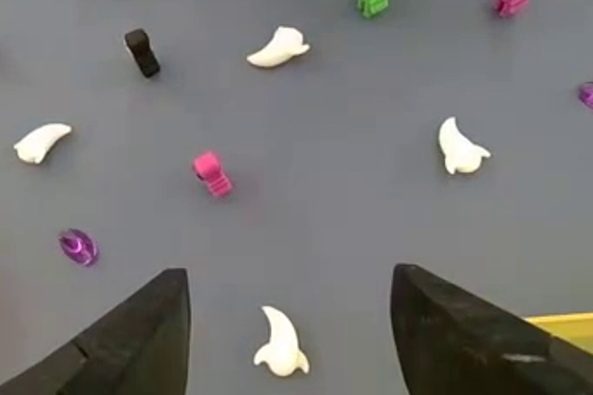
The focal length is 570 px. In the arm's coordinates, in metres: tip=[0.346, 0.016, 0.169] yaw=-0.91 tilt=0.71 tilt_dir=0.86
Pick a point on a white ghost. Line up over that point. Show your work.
White ghost: pixel (280, 345)
Spot straight below the gripper: (316, 364)
Error right in the image ≈ -0.015 m
Error up in the image ≈ 0.008 m
Image right, in the arm's axes = (cos(yaw), sin(yaw)) = (cos(-0.91), sin(-0.91)) = (0.614, -0.790)
Image up, in the arm's axes = (-sin(yaw), cos(yaw)) = (0.790, 0.614)
Move = error right * image right + error up * image up = -0.015 * (0.614, -0.790) + 0.008 * (0.790, 0.614) = (-0.003, 0.017) m
Target = tip + move = (0.346, 0.016) + (-0.003, 0.017) = (0.343, 0.033) m
Distance to move = sqrt((-0.003)^2 + 0.017^2) = 0.017 m
Lined up before the move (within 0.02 m)? 0.017 < 0.02, so yes
